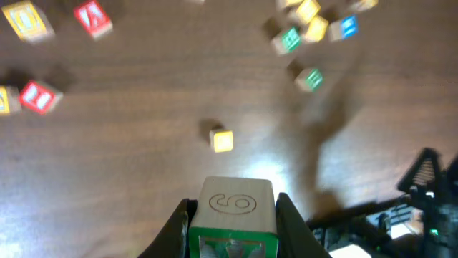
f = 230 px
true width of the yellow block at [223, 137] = 0.032 metres
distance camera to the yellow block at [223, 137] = 0.376 metres
